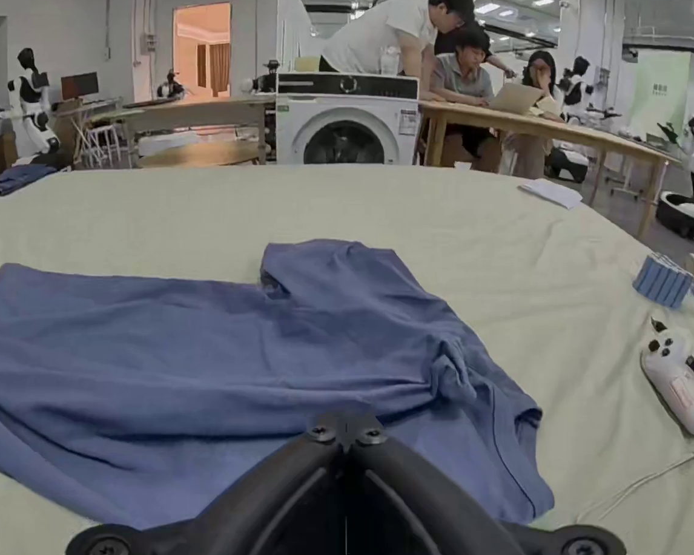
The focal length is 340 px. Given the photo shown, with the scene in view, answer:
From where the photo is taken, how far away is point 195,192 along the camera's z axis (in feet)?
2.28

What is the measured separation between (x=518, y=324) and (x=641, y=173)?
4.95m

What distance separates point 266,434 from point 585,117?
4430 mm

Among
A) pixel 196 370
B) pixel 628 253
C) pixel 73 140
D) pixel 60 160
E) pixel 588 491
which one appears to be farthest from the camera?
pixel 73 140

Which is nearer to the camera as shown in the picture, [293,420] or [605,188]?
[293,420]

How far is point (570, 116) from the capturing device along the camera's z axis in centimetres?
321.2

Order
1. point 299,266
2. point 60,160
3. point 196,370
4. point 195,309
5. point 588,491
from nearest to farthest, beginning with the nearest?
point 588,491 → point 196,370 → point 195,309 → point 299,266 → point 60,160

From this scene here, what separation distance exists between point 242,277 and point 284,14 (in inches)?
271.90

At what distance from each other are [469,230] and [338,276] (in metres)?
0.31

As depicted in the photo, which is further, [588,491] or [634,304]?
[634,304]

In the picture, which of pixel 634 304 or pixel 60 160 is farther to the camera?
pixel 60 160

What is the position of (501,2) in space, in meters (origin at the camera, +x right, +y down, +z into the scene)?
(3.536, -6.207, 5.621)

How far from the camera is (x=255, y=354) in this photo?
295mm

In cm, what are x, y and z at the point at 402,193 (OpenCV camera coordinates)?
(12.0, -17.9, 72.0)

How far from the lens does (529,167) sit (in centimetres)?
201.5

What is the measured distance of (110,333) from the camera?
11.39 inches

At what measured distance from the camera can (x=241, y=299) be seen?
34.5cm

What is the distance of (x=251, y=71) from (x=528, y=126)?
18.048 ft

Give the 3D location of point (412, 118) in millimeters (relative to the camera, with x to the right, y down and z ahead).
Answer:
(272, -657, 1316)

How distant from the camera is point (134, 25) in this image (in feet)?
13.04

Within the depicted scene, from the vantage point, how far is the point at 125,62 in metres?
4.24

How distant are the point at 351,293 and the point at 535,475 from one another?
230 mm

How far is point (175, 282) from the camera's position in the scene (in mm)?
356
